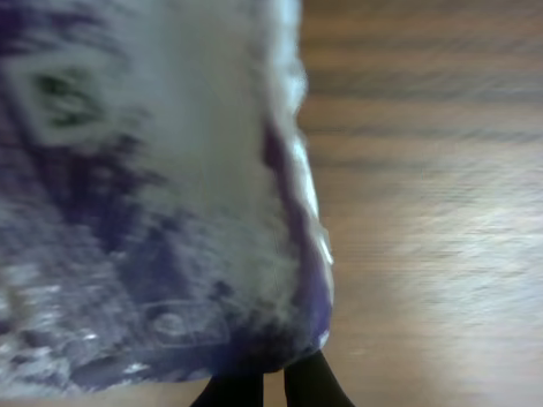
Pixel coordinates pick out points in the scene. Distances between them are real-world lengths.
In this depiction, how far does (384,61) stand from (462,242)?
0.059 metres

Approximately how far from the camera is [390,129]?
93mm

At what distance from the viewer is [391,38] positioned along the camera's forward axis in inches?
3.24

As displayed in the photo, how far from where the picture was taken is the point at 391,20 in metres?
0.080

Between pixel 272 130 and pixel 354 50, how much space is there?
2.6 centimetres

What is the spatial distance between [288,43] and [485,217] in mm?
72

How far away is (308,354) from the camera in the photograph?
74mm

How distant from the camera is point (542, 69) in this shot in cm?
8.4

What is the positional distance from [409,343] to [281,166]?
0.282 feet

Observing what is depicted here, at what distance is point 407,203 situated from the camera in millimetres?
104

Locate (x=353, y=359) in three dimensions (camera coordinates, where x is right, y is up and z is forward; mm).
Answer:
(31, -58, 140)

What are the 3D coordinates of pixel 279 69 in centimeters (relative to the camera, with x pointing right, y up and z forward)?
(0.2, 3.1, 8.6)

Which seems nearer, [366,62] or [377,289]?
[366,62]

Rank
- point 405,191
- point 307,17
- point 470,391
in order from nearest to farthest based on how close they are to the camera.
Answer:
point 307,17 < point 405,191 < point 470,391

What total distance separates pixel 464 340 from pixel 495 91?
0.088m

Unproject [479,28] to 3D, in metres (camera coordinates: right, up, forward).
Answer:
(0.045, 0.038, 0.080)

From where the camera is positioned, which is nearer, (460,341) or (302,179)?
(302,179)

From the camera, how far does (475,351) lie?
0.134 m

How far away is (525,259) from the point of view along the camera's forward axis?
111 mm

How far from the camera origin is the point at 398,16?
3.15 inches

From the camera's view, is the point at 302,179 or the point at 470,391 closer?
the point at 302,179

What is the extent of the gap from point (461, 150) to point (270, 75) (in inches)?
2.05

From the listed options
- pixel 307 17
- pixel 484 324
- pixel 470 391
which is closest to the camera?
pixel 307 17
